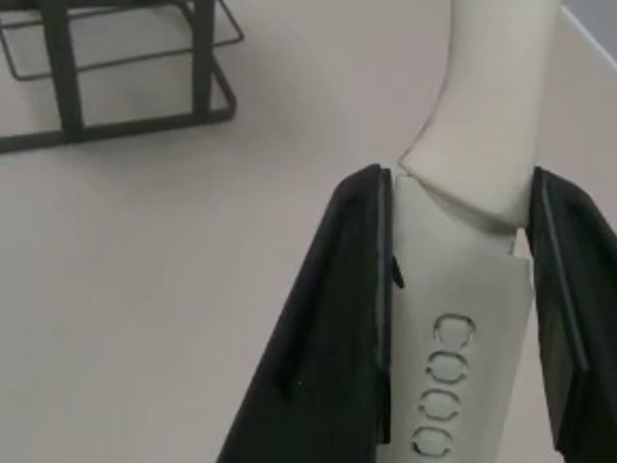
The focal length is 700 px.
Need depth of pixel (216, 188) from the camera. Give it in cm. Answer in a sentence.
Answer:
Pixel (216, 188) lies at roughly 46.5 cm from the camera.
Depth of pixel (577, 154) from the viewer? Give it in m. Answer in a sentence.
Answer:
Pixel (577, 154) is at a depth of 0.572 m.
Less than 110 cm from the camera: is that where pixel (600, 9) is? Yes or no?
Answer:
yes
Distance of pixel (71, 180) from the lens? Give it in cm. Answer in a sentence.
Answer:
Seen from the camera, pixel (71, 180) lies at a depth of 43.8 cm.
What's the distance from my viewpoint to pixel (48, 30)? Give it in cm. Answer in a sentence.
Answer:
The camera is separated from pixel (48, 30) by 36.5 cm.
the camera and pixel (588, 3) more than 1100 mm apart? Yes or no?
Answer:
no
